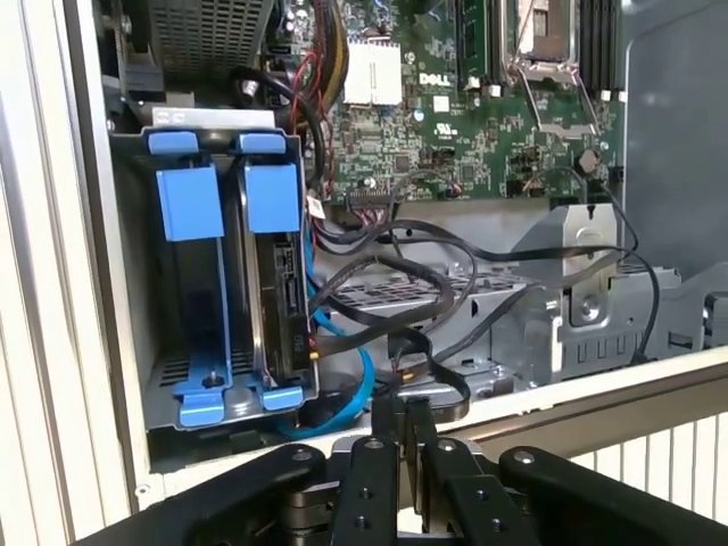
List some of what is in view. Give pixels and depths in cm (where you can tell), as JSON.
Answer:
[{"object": "case wall", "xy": [590, 399], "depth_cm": 23.5}, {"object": "blue cable", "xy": [365, 386]}]

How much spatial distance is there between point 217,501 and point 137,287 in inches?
5.28

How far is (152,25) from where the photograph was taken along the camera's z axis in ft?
0.639

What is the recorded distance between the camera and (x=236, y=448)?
17.6 centimetres

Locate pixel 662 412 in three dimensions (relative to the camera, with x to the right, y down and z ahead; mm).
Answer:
(169, 75, 252)

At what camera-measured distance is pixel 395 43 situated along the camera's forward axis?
0.325 m

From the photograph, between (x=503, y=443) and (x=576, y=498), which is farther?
(x=503, y=443)

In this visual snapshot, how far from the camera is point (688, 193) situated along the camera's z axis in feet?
1.240

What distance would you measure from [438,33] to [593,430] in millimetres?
294

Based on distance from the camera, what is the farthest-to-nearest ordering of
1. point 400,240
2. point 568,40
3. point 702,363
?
point 568,40, point 400,240, point 702,363

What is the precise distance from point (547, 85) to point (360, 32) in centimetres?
17.2

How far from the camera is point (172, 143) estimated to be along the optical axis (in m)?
0.161

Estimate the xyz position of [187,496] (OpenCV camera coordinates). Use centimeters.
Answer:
(-3.4, 4.3, 8.7)

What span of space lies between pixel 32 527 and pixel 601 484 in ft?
1.207

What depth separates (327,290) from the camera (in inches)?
8.26

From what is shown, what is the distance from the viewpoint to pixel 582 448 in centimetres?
23.5

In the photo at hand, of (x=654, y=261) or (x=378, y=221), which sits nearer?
(x=378, y=221)

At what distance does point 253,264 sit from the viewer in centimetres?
18.3
